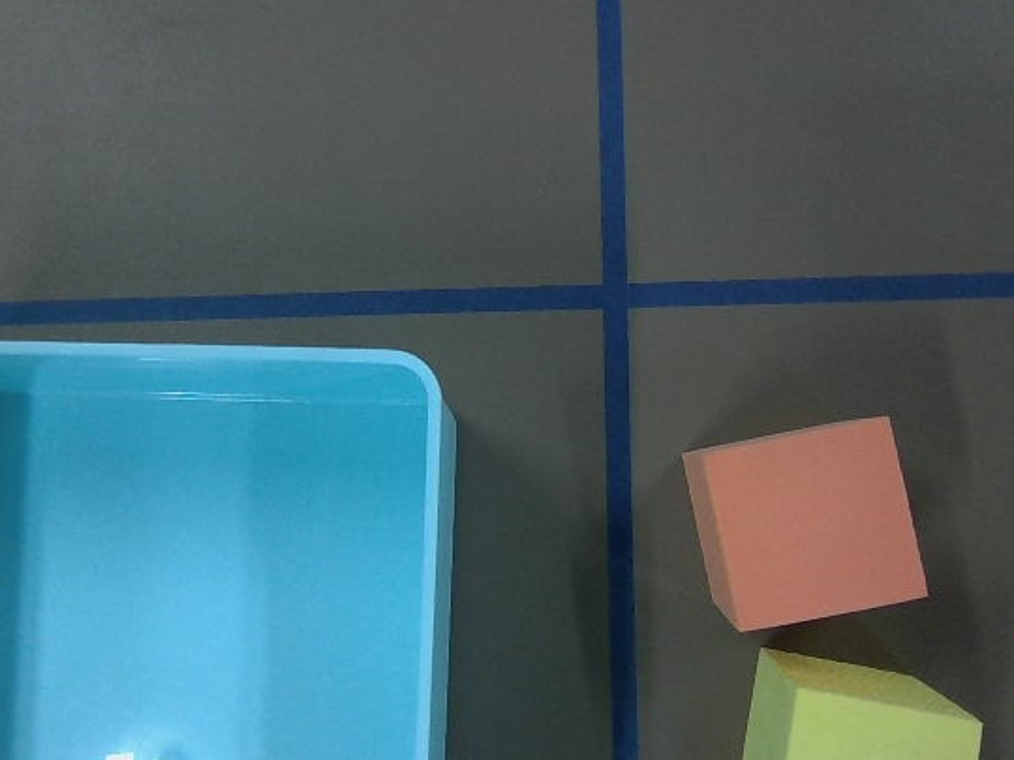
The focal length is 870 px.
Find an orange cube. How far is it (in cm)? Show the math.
Position in the image: (802, 511)
Opposite edges: (787, 434), (823, 616)
Size in the image = sqrt((823 - 787)^2 + (616 - 434)^2) = 186 px
Actual size ≈ 6.1 cm
Distance = focal length * actual size / size in the image = 870 * 6.1 / 186 = 28.5 cm
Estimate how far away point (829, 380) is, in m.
0.344
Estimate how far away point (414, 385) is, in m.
0.298
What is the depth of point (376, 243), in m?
0.359
